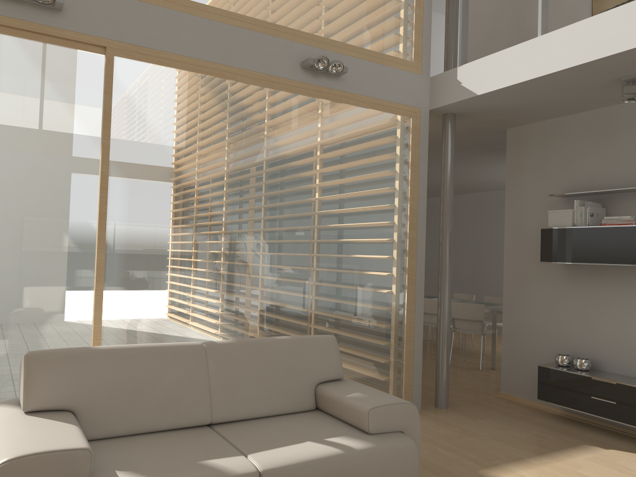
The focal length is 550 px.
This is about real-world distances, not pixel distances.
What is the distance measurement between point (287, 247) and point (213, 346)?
52.1 inches

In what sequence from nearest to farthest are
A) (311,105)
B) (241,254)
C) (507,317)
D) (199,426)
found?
(199,426) → (241,254) → (311,105) → (507,317)

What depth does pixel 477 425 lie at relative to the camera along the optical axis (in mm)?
4511

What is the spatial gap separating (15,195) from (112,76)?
0.97 m

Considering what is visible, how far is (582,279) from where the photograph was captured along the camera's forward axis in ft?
15.8

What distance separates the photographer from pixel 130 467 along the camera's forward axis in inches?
91.5

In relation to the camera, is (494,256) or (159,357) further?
(494,256)

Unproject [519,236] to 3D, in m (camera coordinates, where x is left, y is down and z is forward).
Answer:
(-1.98, -0.02, 5.41)

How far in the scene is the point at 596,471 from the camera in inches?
141

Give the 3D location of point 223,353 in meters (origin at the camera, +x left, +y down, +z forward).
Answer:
(0.53, 0.64, 3.08)

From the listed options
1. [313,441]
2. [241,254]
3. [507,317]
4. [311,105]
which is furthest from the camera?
[507,317]

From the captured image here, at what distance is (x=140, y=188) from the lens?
3658 millimetres

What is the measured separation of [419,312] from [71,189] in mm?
3006

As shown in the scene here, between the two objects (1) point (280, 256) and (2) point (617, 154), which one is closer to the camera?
(1) point (280, 256)

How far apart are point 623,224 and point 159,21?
3739 millimetres

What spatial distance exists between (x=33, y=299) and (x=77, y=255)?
0.36 meters

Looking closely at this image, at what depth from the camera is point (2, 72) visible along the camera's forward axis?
3.27m

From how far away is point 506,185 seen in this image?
5.58m

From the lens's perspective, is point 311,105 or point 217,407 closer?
point 217,407

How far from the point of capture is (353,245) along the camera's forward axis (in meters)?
4.55

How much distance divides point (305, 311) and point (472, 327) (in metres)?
3.39

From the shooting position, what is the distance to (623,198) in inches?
179

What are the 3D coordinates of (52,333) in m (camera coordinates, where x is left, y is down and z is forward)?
(1.64, 0.59, 3.40)
